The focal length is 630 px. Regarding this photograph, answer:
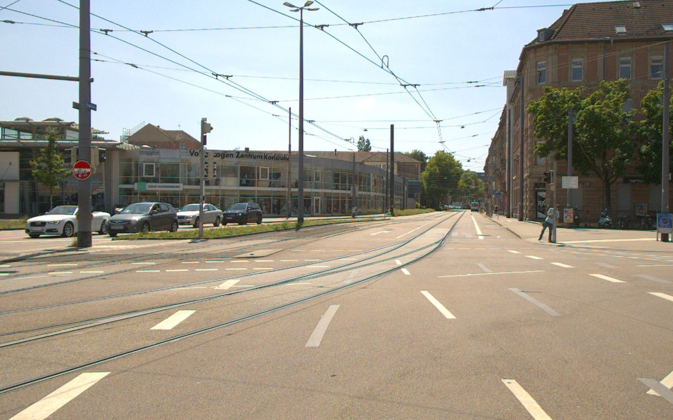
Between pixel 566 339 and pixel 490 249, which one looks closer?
pixel 566 339

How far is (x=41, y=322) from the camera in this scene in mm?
8015

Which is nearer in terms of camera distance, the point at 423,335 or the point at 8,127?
the point at 423,335

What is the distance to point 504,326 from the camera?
24.9ft

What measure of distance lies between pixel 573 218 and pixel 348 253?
1193 inches

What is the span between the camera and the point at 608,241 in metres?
29.1

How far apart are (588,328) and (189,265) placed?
1059 centimetres

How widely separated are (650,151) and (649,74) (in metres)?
9.53

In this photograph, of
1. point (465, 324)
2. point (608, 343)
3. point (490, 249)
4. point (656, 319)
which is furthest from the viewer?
point (490, 249)

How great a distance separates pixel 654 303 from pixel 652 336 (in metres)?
2.65

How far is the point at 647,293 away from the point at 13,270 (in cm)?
1292

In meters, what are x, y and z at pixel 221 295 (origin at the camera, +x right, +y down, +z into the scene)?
(-1.97, 1.39, 10.79)

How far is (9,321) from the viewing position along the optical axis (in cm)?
809

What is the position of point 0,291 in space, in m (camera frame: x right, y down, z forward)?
(-5.79, 1.34, 10.91)

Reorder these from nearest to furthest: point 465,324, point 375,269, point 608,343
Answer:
1. point 608,343
2. point 465,324
3. point 375,269

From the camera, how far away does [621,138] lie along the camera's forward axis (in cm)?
4920

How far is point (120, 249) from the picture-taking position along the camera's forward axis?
2032 centimetres

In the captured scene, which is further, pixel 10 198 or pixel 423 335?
pixel 10 198

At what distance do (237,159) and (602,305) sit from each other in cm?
6473

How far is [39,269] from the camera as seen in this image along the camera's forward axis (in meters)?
14.4

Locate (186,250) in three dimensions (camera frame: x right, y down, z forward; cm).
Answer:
(-488, 127, 2060)

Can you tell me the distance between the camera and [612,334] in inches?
290

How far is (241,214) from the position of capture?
4656 cm
